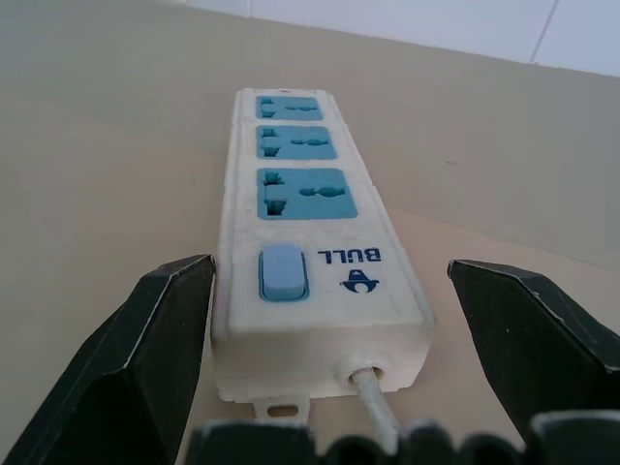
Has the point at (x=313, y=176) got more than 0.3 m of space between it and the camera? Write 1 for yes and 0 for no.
0
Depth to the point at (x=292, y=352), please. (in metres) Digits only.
0.096
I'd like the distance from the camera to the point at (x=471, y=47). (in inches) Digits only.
18.5
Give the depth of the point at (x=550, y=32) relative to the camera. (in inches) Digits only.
16.9
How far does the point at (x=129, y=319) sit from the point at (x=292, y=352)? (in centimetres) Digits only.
4.4
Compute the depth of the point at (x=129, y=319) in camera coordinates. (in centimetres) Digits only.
6.5
